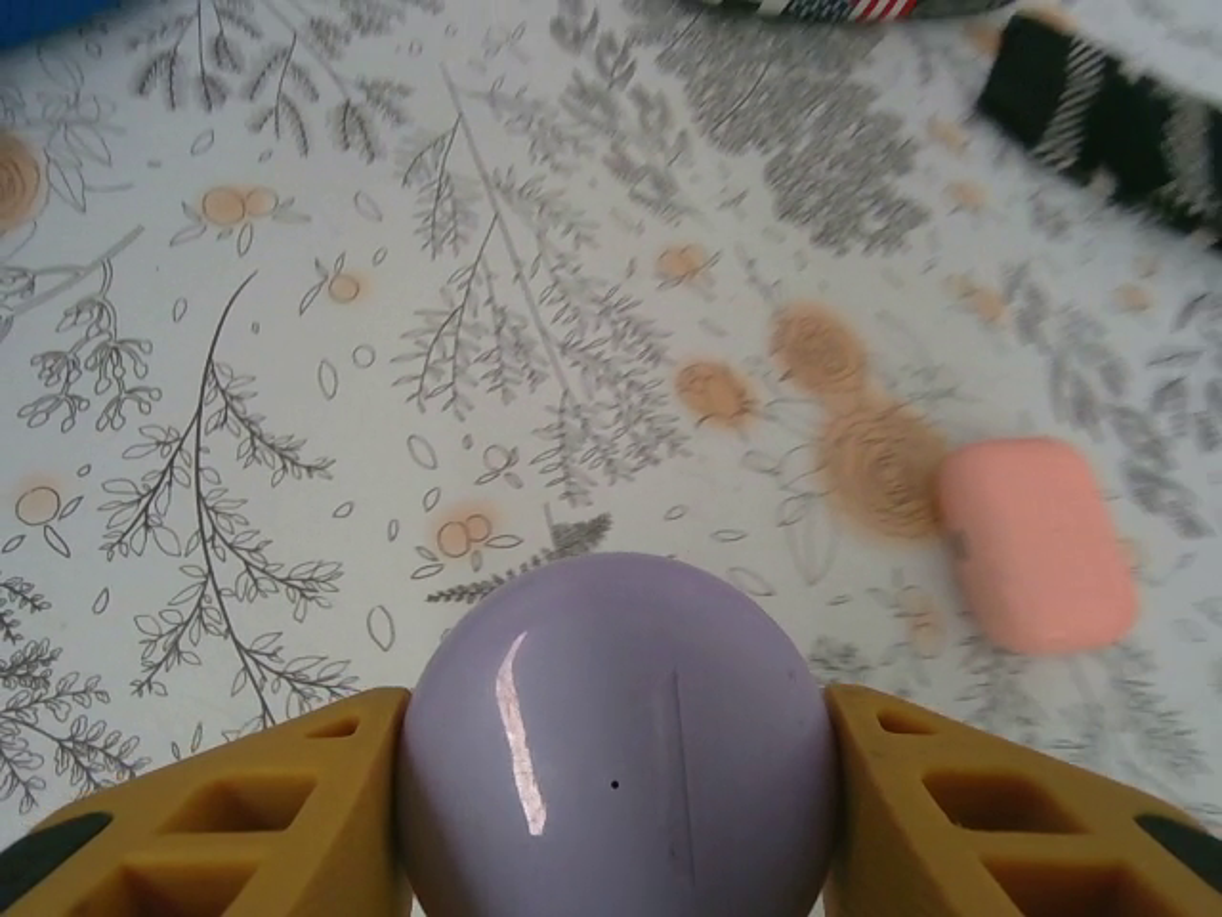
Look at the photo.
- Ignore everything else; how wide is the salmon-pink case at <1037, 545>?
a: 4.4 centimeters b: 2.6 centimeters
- a
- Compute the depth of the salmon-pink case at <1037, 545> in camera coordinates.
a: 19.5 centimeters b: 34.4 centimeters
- a
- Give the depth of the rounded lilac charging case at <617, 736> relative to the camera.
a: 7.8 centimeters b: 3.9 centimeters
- a
